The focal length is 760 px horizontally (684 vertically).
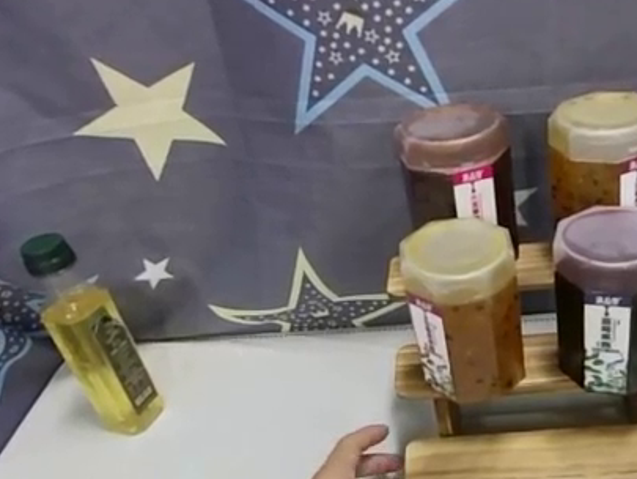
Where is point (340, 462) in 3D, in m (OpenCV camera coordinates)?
(0.015, 0.156, 0.476)

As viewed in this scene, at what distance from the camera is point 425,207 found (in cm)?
48.1

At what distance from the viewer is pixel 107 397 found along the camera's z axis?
651mm

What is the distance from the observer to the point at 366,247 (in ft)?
2.067

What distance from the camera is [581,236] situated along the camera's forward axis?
41.5cm

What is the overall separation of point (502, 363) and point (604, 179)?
0.456 ft

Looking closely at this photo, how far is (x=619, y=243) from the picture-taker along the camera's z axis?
1.320 feet

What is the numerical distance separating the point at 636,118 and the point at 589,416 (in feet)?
0.926

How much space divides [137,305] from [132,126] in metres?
0.201

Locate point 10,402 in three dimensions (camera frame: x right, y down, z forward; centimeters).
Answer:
(-27.0, 16.3, 71.6)

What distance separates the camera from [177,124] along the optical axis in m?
0.626

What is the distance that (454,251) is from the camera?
0.421m

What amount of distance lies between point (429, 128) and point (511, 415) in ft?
0.901

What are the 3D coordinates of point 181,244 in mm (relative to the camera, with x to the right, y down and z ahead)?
(-120, 6, 705)

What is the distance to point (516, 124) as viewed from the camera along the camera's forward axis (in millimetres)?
545

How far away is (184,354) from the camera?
77.1 cm
